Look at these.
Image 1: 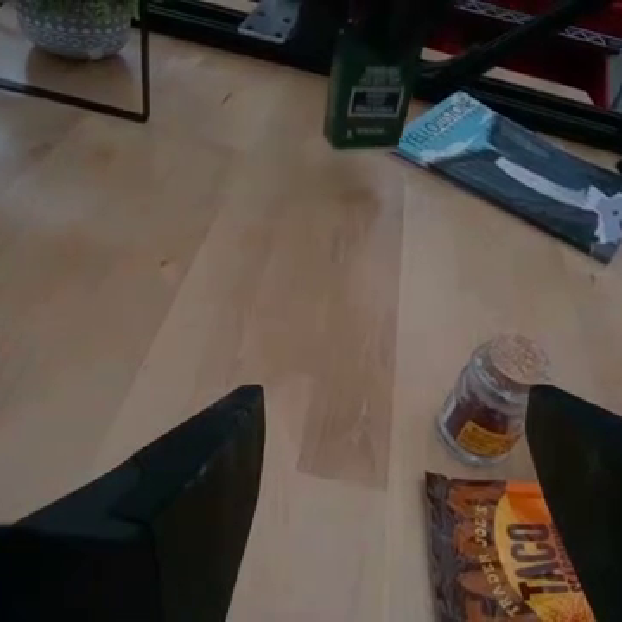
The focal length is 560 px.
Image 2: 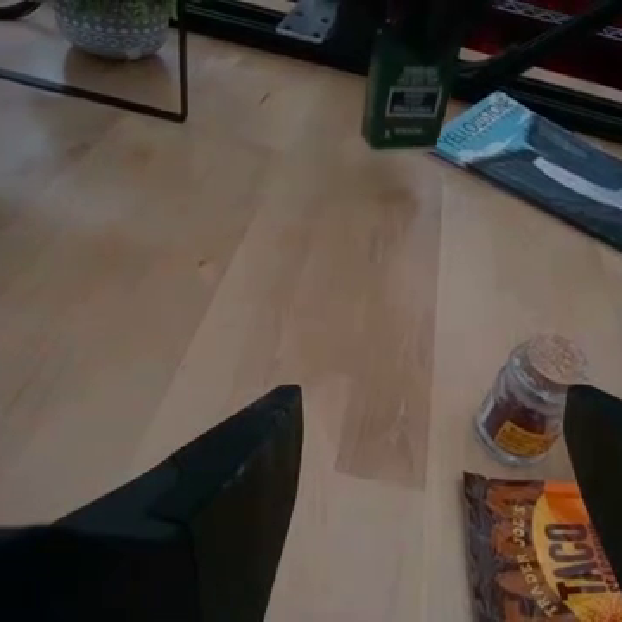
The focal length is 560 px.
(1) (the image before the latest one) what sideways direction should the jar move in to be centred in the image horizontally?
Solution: left
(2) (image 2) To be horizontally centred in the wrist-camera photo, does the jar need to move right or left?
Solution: left
